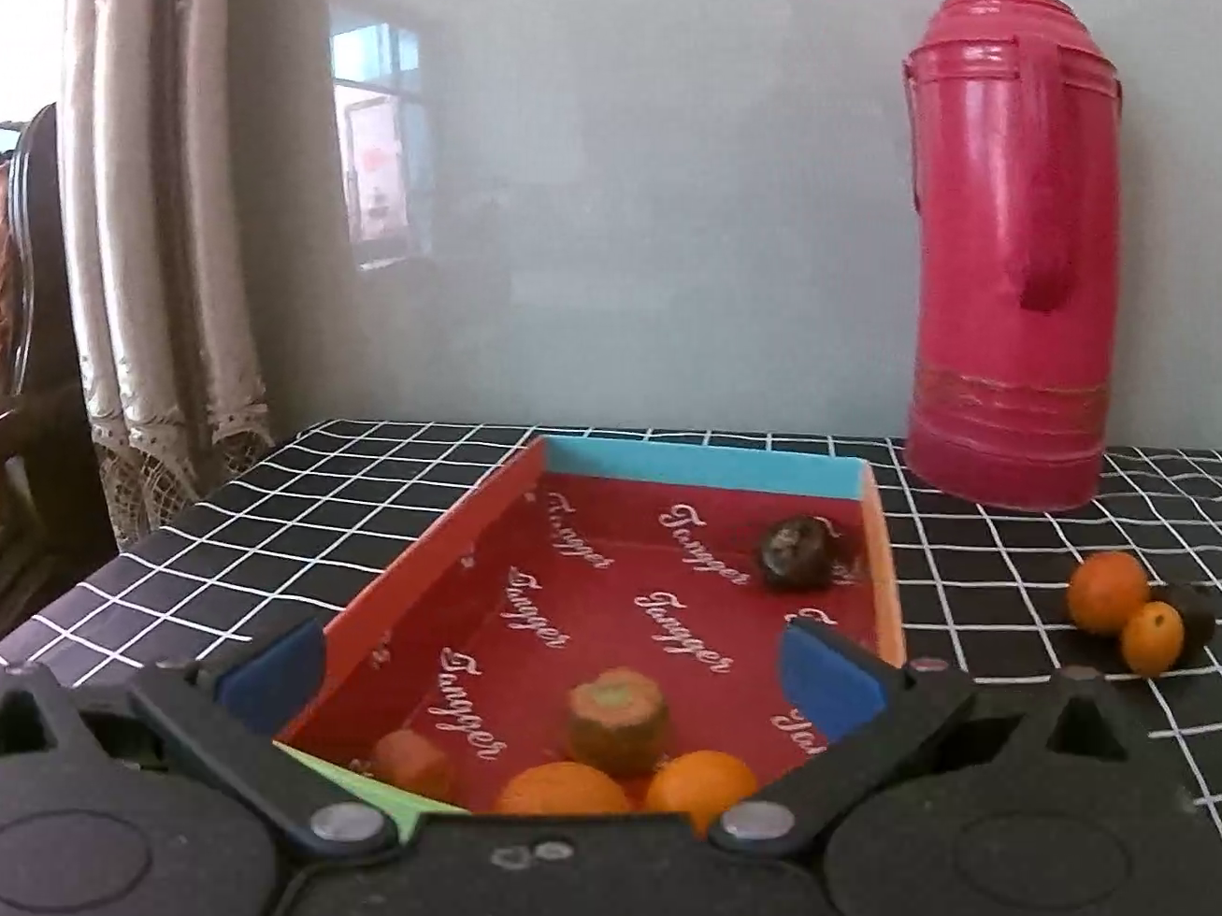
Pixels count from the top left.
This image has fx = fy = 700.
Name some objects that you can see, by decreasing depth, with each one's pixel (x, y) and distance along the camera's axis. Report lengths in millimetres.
red box: [576, 559], 353 mm
brown round fruit: [801, 552], 301 mm
orange fruit: [1105, 591], 228 mm
brown round fruit: [618, 722], 205 mm
orange fruit: [555, 788], 169 mm

